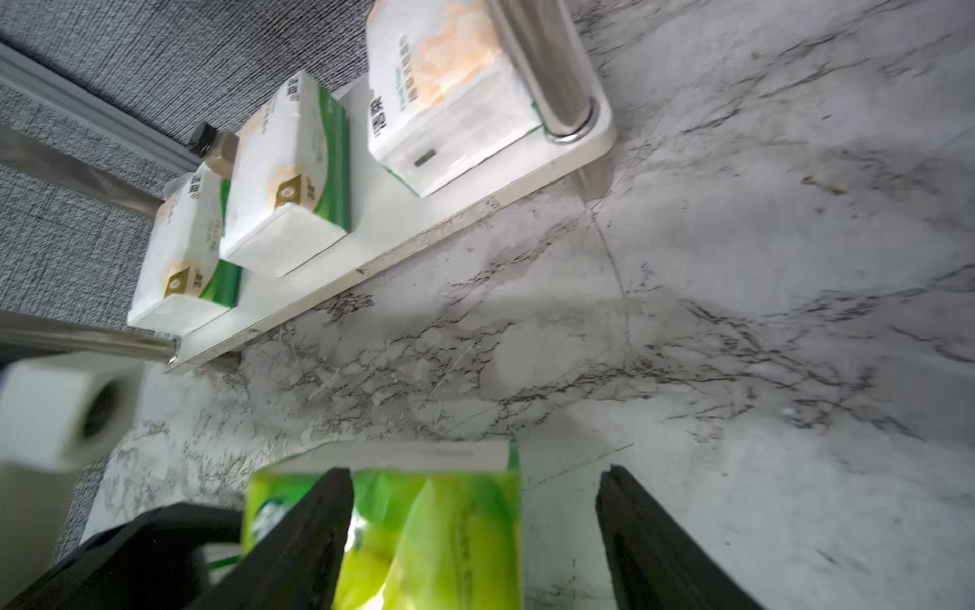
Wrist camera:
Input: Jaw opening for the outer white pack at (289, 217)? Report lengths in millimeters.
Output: 93mm
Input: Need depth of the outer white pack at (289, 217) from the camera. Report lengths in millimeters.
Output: 241mm
